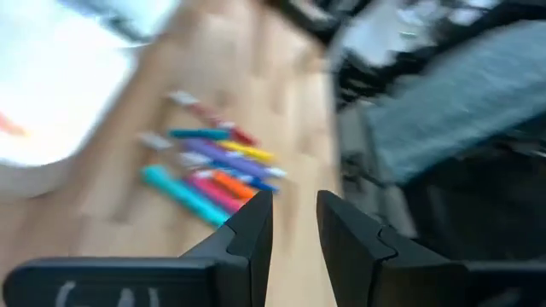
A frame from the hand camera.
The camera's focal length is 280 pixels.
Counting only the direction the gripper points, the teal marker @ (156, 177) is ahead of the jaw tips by 16.9 centimeters.
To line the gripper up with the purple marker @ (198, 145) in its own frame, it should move 10.5 centimeters to the left and 4.9 centimeters down.
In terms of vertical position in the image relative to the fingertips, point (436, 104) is further up.
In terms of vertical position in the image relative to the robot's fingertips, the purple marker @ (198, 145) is further up.
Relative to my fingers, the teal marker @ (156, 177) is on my left.
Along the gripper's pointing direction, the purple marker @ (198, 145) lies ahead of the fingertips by 22.8 centimeters.
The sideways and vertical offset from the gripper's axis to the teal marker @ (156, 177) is 13.6 centimeters to the left and 6.6 centimeters down.
